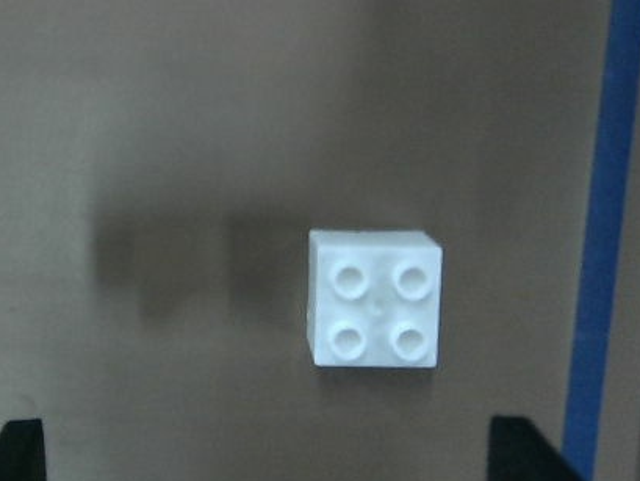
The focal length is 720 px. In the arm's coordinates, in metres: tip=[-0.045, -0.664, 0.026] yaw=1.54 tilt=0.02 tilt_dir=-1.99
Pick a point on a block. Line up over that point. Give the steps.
Block: pixel (374, 279)
Where the gripper would land: (264, 376)
Offset right in the picture: about 0.026 m
Offset up in the picture: about 0.028 m
Picture right, in the arm's axes = (cos(yaw), sin(yaw)) = (cos(1.54), sin(1.54)) = (0.031, 1.000)
Picture up, in the arm's axes = (-sin(yaw), cos(yaw)) = (-1.000, 0.031)
Move = offset right * picture right + offset up * picture up = 0.026 * (0.031, 1.000) + 0.028 * (-1.000, 0.031) = (-0.027, 0.027) m
Target = tip + move = (-0.045, -0.664) + (-0.027, 0.027) = (-0.072, -0.637) m
Length of the move = sqrt((-0.027)^2 + 0.027^2) = 0.038 m
Lined up already (within 0.02 m)? 0.038 >= 0.02, so no
